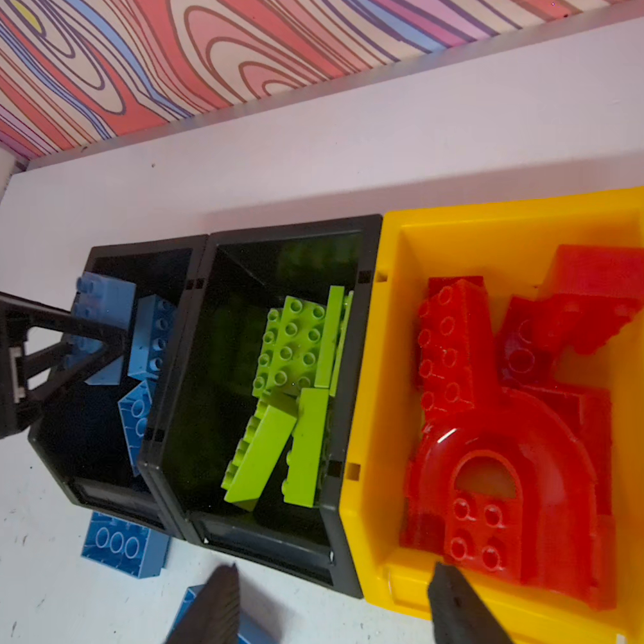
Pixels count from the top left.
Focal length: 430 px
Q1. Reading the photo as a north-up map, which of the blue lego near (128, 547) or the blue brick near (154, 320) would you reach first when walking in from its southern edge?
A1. The blue lego

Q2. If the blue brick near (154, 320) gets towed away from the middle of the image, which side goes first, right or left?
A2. Left

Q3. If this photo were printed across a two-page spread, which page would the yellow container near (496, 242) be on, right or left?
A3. Right

